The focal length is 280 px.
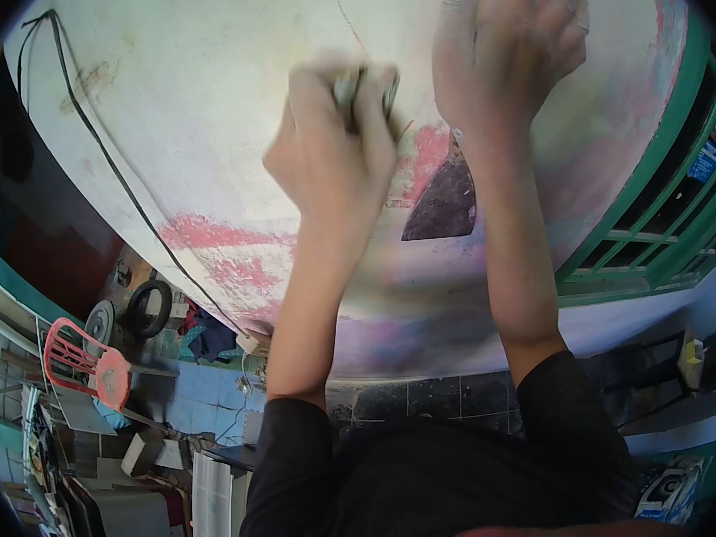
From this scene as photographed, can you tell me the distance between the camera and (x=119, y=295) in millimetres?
1815

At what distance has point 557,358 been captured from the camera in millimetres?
243

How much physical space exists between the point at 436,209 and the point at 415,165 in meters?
0.054

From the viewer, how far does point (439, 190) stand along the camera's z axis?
250 millimetres

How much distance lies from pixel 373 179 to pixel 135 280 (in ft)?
8.880

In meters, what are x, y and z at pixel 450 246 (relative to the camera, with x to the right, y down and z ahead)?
(0.122, -0.029, 0.348)

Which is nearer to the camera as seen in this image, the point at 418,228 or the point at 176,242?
the point at 418,228

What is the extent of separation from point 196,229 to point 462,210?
0.330 m

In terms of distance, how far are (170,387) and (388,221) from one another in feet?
6.331

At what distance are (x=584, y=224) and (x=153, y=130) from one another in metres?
0.542

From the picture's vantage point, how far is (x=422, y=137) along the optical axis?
212 millimetres

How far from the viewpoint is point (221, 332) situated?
45.19 inches

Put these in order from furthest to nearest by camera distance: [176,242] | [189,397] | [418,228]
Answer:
[189,397] → [176,242] → [418,228]

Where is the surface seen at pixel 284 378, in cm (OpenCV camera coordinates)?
(-8.6, 12.8, 29.5)

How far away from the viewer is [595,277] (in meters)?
0.508

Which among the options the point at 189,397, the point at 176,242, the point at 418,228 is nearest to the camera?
the point at 418,228

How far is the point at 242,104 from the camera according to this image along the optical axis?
17.1cm

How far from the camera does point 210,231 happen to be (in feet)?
1.065

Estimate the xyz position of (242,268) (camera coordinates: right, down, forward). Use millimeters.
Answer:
(-181, 1, 407)

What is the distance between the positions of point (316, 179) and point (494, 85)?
0.121 metres

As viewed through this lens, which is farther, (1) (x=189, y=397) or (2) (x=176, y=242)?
(1) (x=189, y=397)

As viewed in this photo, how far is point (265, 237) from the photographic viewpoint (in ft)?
1.106
